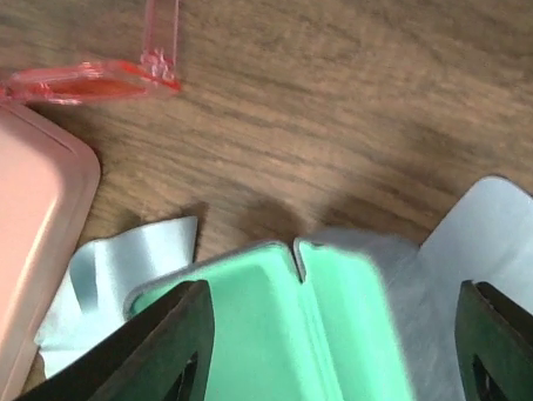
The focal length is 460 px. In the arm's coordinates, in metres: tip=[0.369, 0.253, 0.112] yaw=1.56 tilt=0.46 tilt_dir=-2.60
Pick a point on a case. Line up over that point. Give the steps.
Case: pixel (27, 178)
Where the gripper would land: (393, 217)
Error right in the image ≈ -0.155 m
Error up in the image ≈ 0.013 m
Image right, in the arm's axes = (cos(yaw), sin(yaw)) = (cos(1.56), sin(1.56)) = (0.011, 1.000)
Image up, in the arm's axes = (-sin(yaw), cos(yaw)) = (-1.000, 0.011)
Move = error right × image right + error up × image up = -0.155 × (0.011, 1.000) + 0.013 × (-1.000, 0.011) = (-0.015, -0.155) m
New position = tip + move = (0.369, 0.253) + (-0.015, -0.155) = (0.354, 0.098) m
Length of the move = √((-0.015)² + (-0.155)²) = 0.156 m
Lined up already (within 0.02 m)? 0.156 ≥ 0.02, so no
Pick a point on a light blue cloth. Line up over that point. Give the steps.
Light blue cloth: pixel (108, 267)
Where the gripper would land: (393, 217)
Error right in the image ≈ -0.132 m
Error up in the image ≈ -0.030 m
Image right, in the arm's axes = (cos(yaw), sin(yaw)) = (cos(1.56), sin(1.56)) = (0.011, 1.000)
Image up, in the arm's axes = (-sin(yaw), cos(yaw)) = (-1.000, 0.011)
Move = error right × image right + error up × image up = -0.132 × (0.011, 1.000) + (-0.030) × (-1.000, 0.011) = (0.029, -0.132) m
New position = tip + move = (0.369, 0.253) + (0.029, -0.132) = (0.398, 0.121) m
Length of the move = √(0.029² + (-0.132)²) = 0.135 m
Lined up already (within 0.02 m)? 0.135 ≥ 0.02, so no
